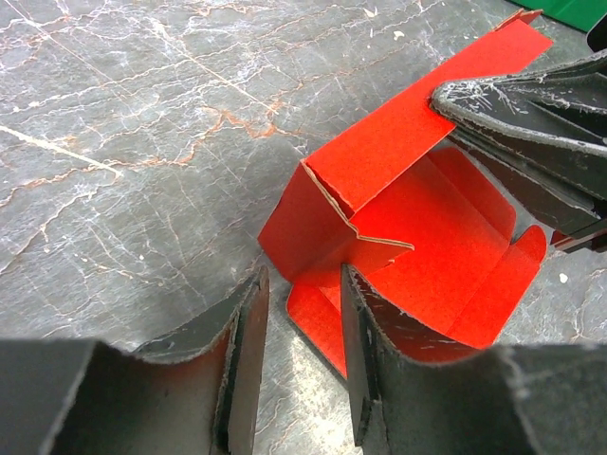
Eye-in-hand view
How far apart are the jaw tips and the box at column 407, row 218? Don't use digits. Nine centimetres
